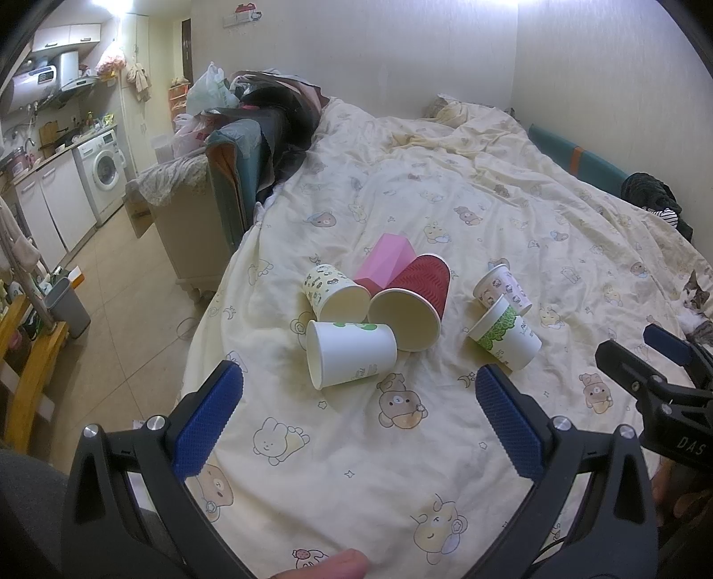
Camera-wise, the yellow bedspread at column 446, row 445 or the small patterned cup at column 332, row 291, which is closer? The yellow bedspread
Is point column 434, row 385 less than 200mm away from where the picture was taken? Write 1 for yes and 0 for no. 0
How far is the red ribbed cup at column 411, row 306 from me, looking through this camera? Roughly 283mm
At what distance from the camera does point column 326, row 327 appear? Roughly 253mm
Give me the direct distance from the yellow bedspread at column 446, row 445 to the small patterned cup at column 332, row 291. Roughly 198mm
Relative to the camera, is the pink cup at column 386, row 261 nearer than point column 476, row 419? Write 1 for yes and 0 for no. 0
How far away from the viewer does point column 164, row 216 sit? Roughly 690mm
